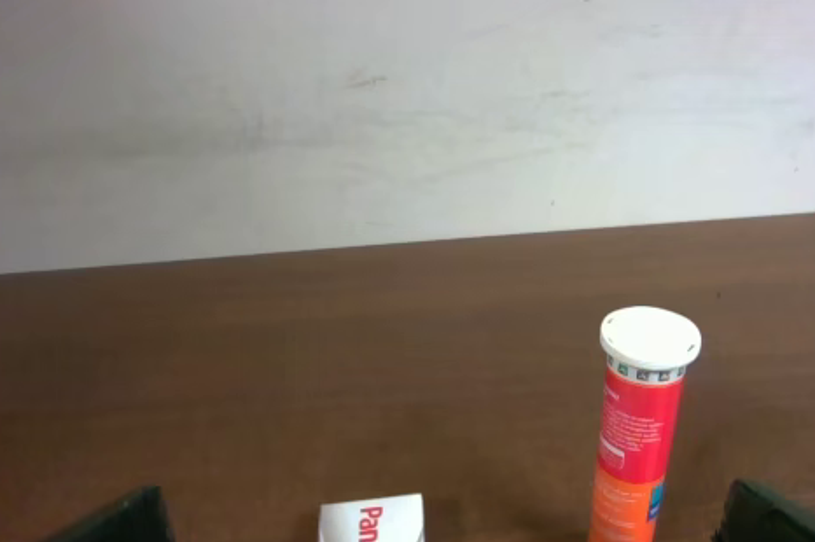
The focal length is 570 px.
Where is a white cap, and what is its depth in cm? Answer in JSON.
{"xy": [649, 336], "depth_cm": 20.0}
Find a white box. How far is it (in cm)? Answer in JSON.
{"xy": [369, 530], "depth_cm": 26.2}
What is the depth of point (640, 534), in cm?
23.7
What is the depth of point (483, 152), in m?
0.584
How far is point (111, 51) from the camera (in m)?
0.515
